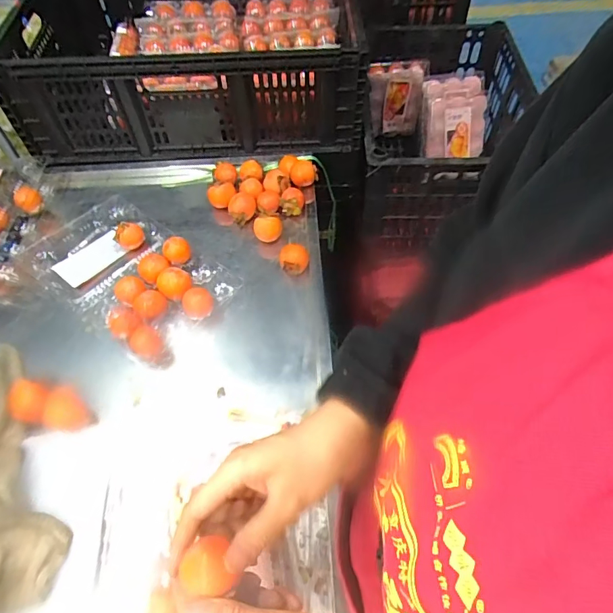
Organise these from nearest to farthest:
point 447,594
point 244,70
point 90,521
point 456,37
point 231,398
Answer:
1. point 447,594
2. point 90,521
3. point 231,398
4. point 244,70
5. point 456,37

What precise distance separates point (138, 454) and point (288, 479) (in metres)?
0.300

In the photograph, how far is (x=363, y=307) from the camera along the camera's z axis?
3.447 feet

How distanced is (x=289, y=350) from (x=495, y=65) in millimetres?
890

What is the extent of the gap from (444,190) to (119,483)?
69.3cm

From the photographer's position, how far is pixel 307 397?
1.929 feet

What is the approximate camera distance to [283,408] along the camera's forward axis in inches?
23.26

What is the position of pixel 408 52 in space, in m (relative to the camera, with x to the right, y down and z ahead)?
(0.269, -0.668, 1.190)

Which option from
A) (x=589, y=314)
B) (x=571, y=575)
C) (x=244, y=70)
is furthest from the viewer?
(x=244, y=70)

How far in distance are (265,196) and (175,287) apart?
221mm

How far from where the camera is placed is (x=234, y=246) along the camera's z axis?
0.735 metres

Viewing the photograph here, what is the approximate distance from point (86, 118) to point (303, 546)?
73.2 centimetres

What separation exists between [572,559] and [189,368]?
0.515 metres

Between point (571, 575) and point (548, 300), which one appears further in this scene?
point (548, 300)

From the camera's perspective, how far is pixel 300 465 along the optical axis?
1.110ft

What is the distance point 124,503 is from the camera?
530 millimetres

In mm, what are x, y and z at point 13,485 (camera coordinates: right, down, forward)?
(-331, 203, 510)

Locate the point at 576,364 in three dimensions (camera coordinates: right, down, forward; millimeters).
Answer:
(108, 23, 180)

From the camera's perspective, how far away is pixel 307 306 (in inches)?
25.69

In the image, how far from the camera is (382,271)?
0.990m

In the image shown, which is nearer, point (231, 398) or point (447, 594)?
point (447, 594)

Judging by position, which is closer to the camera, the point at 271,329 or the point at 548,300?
the point at 548,300

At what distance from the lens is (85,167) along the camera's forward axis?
31.59 inches
